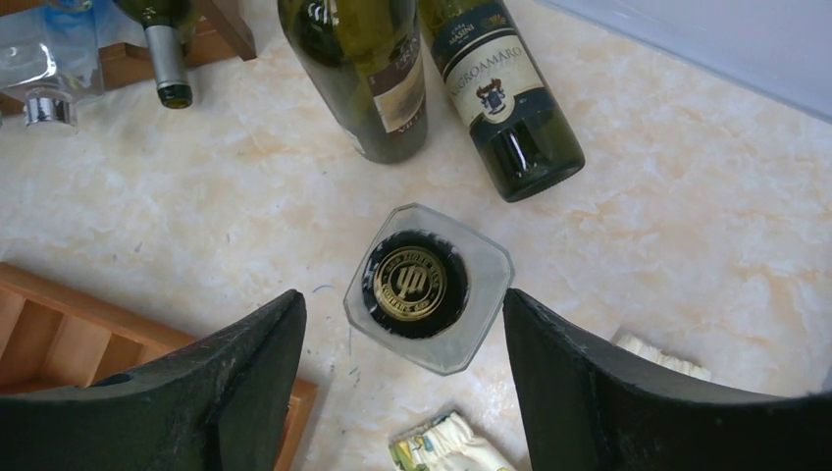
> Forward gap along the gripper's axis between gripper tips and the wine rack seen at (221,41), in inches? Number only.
12.7
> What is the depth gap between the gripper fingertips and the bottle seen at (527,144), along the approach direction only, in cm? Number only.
18.4
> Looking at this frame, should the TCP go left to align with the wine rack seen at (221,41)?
Yep.
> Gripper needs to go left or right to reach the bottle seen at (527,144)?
right
